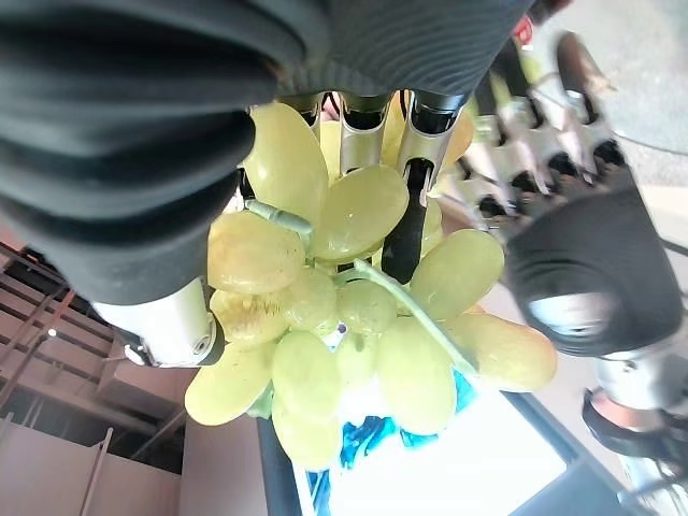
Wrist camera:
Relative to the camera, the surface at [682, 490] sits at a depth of 0.164 m.
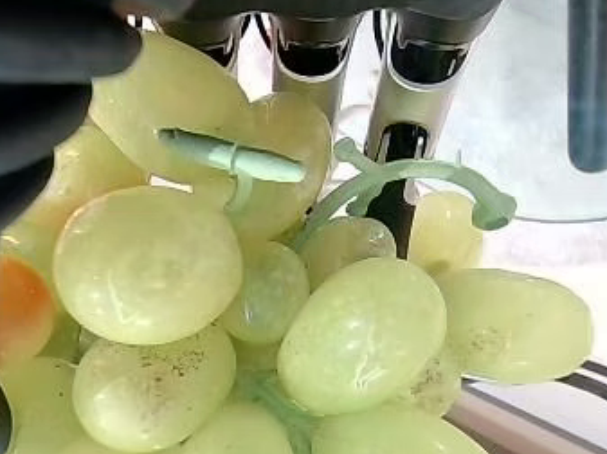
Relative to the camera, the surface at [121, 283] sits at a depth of 0.085 m.
